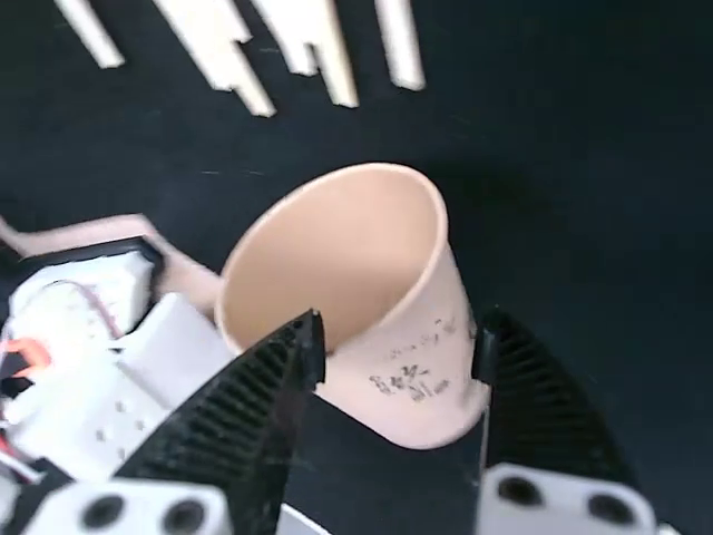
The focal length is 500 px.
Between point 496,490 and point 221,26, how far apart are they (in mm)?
161

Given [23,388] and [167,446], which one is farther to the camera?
[23,388]

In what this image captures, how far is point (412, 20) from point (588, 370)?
0.165 m

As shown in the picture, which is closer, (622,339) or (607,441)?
(607,441)

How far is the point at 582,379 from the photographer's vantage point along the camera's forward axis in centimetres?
23.0

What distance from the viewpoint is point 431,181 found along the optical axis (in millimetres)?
191

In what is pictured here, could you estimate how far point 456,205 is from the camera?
0.195 m

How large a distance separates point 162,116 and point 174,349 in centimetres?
9.4

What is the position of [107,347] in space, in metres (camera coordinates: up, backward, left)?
(-0.033, -0.210, 0.109)

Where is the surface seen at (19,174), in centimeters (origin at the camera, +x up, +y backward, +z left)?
(3.8, -20.6, 14.3)

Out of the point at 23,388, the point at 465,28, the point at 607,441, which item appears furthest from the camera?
the point at 23,388

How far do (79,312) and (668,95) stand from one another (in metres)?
0.244

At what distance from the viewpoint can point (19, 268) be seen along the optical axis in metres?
0.229

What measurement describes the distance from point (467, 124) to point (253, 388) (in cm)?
12.2

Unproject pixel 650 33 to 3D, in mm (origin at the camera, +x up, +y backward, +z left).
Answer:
(75, -161, -90)

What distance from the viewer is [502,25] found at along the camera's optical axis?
0.163 m

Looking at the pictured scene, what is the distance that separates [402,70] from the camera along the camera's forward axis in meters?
0.171

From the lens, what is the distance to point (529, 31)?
16.3 cm

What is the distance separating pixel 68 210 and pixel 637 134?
0.224 meters

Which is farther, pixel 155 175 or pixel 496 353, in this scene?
pixel 155 175

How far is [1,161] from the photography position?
20.4cm

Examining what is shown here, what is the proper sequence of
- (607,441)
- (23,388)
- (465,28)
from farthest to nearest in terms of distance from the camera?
(23,388)
(465,28)
(607,441)

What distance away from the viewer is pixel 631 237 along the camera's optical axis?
7.68 inches
